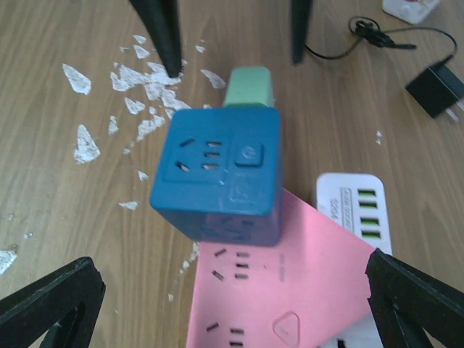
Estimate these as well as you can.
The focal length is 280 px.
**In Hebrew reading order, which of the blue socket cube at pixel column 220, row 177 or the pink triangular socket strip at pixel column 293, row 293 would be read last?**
the blue socket cube

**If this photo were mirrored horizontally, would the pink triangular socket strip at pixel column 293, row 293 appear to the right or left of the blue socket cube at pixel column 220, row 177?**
left

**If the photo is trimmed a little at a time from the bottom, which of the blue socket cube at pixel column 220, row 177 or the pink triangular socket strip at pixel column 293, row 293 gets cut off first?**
the pink triangular socket strip

